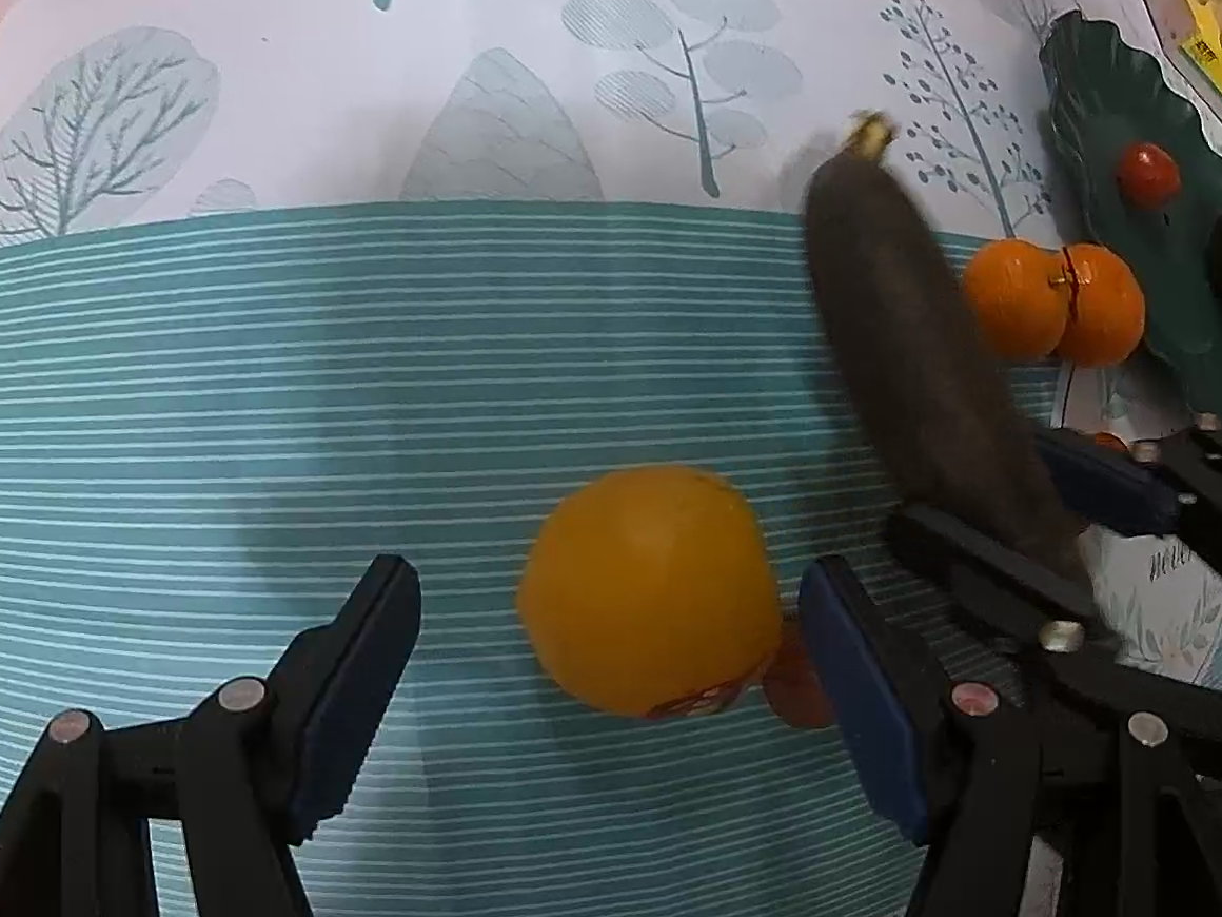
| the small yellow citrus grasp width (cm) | 5 |
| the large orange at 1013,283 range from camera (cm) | 17 |
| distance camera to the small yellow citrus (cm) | 11 |
